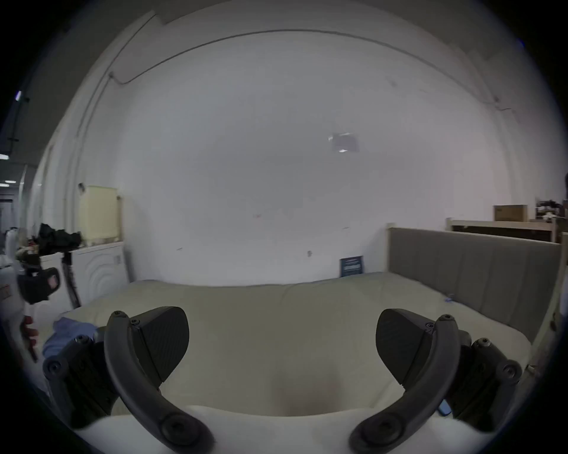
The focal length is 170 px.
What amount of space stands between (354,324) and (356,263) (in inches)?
26.81

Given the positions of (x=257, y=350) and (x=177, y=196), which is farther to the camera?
(x=177, y=196)

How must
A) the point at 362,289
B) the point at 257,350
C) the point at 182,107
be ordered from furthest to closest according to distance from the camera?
the point at 182,107 → the point at 362,289 → the point at 257,350

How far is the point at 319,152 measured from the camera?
3.686ft

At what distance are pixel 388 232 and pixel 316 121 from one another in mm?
968

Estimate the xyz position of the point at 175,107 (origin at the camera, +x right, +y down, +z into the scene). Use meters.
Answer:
(-0.965, -1.068, 1.041)

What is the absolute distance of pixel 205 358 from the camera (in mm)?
400

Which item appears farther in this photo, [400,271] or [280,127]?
[280,127]

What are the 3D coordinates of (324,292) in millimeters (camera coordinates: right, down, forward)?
(226, 363, 875)

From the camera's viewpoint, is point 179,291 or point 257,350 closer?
point 257,350

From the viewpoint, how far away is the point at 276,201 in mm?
1120

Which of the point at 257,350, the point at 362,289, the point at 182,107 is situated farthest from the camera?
the point at 182,107

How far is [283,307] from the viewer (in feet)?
2.526

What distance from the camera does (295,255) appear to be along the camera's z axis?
1131mm

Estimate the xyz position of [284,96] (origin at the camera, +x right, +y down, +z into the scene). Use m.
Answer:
(0.001, -1.059, 1.094)

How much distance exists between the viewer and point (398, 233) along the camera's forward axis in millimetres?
885

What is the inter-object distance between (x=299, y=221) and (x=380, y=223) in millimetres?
634

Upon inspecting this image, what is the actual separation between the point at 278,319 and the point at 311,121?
1.309m

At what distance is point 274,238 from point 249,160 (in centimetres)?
57.7

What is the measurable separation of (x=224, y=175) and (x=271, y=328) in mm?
991

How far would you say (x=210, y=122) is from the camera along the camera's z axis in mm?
1073

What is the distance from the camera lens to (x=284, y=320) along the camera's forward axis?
0.648 meters

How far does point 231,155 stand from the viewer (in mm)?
1095
